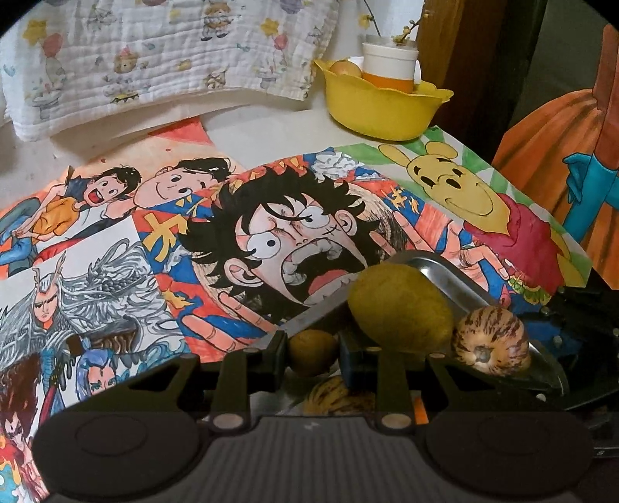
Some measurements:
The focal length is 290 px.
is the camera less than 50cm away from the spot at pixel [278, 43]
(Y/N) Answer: Y
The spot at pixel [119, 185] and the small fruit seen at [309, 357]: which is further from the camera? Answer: The spot at pixel [119, 185]
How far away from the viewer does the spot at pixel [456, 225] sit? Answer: ~26.2cm
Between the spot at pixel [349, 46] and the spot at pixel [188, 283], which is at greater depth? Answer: The spot at pixel [349, 46]
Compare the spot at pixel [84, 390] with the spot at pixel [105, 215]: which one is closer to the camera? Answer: The spot at pixel [84, 390]
